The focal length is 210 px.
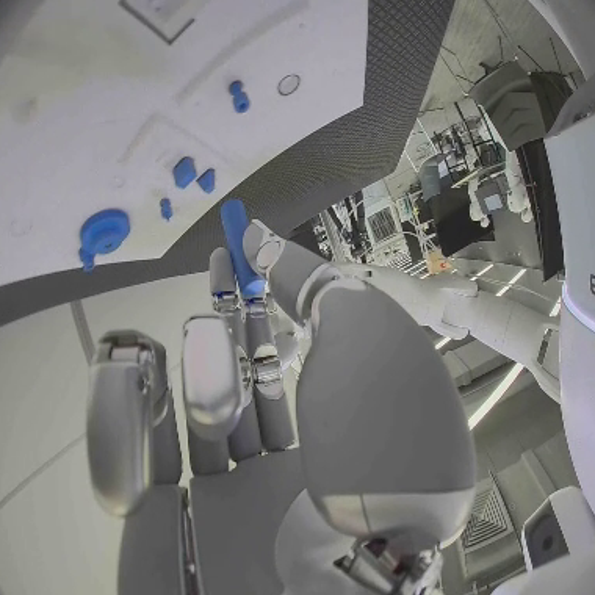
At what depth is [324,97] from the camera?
0.645 feet

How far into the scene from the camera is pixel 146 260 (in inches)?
13.14

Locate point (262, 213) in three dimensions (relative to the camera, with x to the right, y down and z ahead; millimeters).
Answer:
(-79, -151, 459)

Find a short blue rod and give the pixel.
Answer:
(238,249)

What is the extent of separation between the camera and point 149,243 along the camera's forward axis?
287mm

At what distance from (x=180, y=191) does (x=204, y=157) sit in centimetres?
5.7

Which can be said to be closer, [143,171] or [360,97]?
[143,171]

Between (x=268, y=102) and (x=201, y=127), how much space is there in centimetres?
6.6

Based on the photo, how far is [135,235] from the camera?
0.802 feet

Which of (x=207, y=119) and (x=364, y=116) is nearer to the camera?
(x=207, y=119)

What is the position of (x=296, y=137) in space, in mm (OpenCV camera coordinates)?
(-1, -169, 250)

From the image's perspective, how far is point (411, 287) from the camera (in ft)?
1.216

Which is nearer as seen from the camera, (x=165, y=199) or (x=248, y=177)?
(x=165, y=199)

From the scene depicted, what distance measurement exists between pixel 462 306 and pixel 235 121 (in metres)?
0.464

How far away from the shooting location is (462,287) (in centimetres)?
35.6

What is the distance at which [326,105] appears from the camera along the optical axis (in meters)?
0.211

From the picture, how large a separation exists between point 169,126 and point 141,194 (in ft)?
0.276

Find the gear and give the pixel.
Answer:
(104, 232)

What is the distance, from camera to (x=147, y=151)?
146mm
